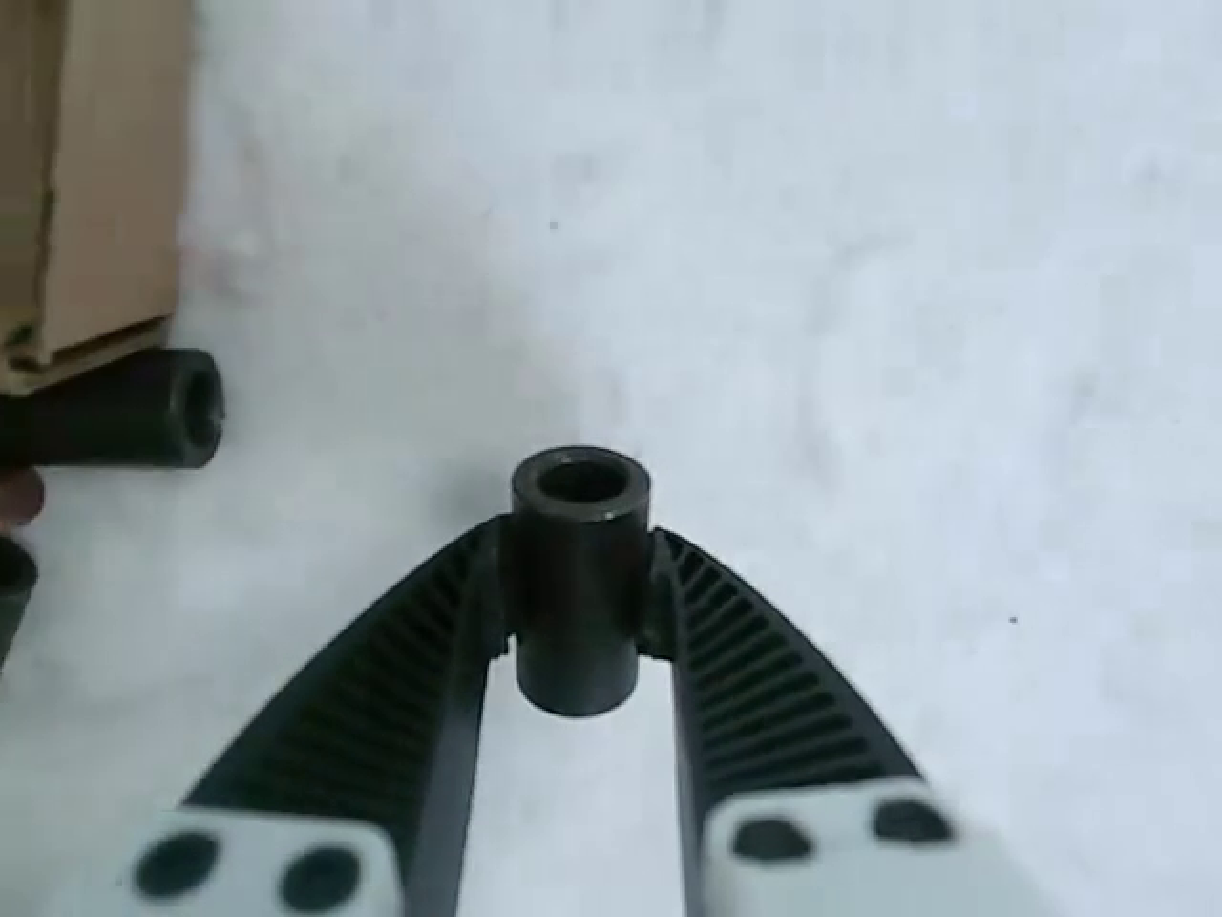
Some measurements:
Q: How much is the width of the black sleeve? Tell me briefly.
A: Measured across, the black sleeve comes to 2.1 centimeters.
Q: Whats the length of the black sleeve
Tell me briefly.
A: Tip to tip, the black sleeve measures about 4.0 centimeters.
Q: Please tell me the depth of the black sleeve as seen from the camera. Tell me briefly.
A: The black sleeve lies at roughly 12.1 centimeters from the camera.
